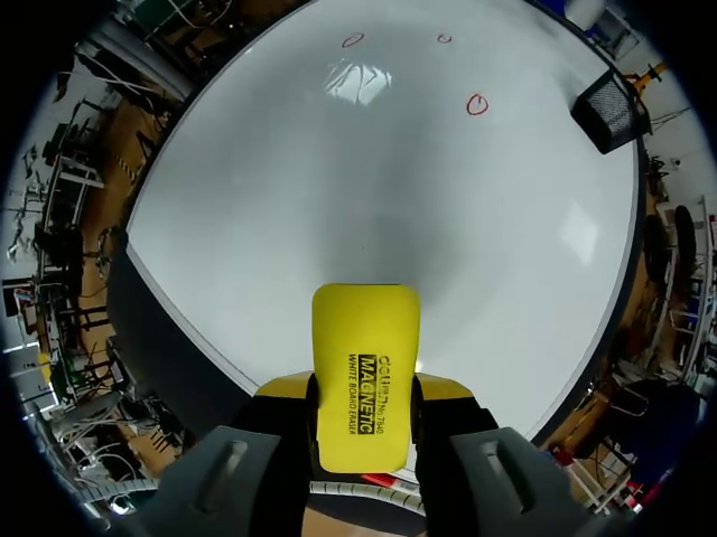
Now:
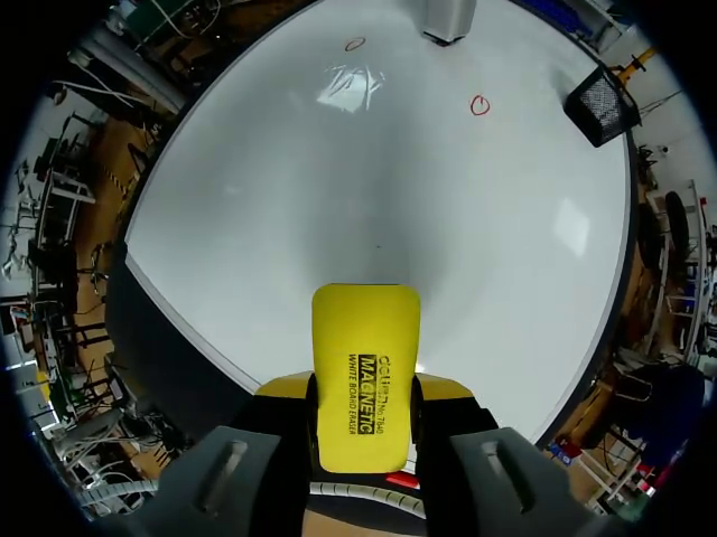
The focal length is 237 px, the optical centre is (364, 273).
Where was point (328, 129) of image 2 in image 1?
[333, 123]
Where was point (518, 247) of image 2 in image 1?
[521, 252]
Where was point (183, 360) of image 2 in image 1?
[182, 350]
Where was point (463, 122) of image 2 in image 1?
[466, 121]
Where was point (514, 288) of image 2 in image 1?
[516, 293]
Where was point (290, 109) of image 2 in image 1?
[296, 102]
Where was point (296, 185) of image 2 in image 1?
[298, 179]
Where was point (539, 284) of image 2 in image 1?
[541, 291]
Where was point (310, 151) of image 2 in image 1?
[314, 145]
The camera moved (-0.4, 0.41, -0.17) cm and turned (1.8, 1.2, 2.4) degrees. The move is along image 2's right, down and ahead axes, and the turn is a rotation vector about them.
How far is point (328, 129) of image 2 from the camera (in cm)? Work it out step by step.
Match in image 1: (333, 123)
Lens distortion: too large to triangulate
Depth ≈ 18.1 cm
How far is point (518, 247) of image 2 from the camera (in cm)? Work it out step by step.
Match in image 1: (521, 252)
Lens distortion: too large to triangulate
Depth ≈ 17.3 cm
